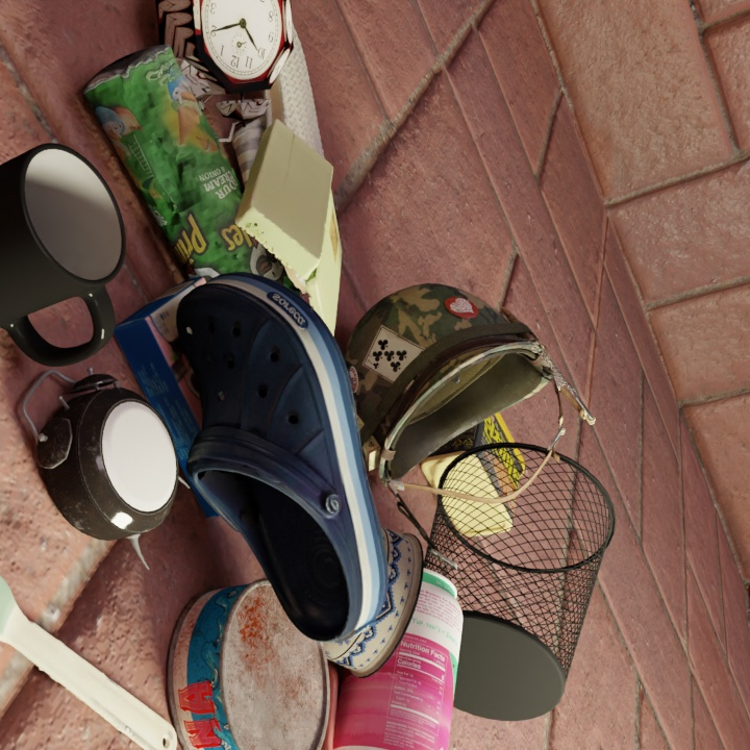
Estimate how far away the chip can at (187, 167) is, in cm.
70.7
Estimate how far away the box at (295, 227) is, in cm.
73.8
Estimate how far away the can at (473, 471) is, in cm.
107.5
